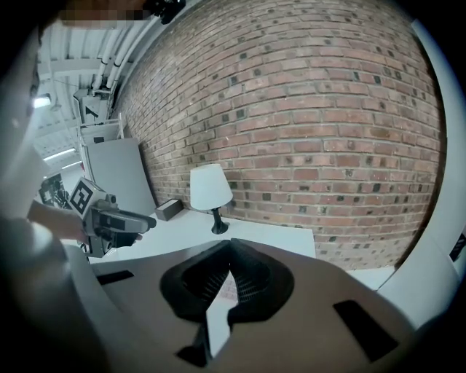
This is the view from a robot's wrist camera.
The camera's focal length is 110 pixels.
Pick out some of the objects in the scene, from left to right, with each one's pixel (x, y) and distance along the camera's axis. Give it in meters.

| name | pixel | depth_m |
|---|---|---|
| gray box | [172, 207] | 0.794 |
| white table lamp | [210, 189] | 0.460 |

